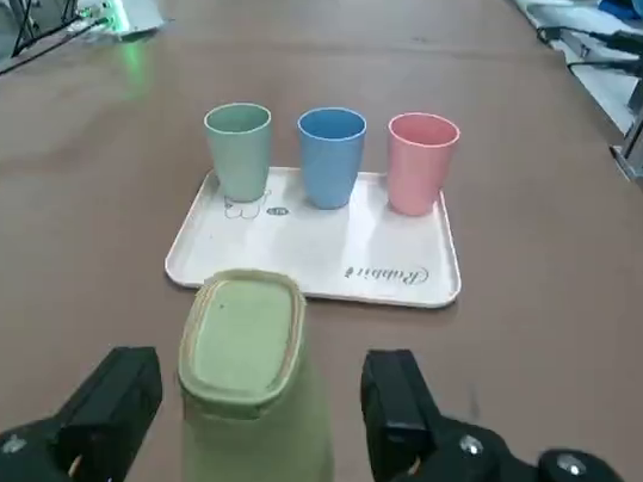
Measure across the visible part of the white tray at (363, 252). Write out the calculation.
Actual span ≈ 30.9 cm
Opposite edges: (184, 221), (453, 245)
Span in pixels = sqrt((453 - 184)^2 + (245 - 221)^2) = 270 px
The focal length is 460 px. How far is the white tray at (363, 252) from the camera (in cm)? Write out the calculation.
Distance = focal length * actual span / span in pixels = 460 * 30.9 / 270 = 52.6 cm
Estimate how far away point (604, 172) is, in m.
0.63
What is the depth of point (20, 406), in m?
0.37
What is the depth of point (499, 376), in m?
0.39
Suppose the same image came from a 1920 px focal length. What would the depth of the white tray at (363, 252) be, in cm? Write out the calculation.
Distance = focal length * actual span / span in pixels = 1920 * 30.9 / 270 = 219.7 cm
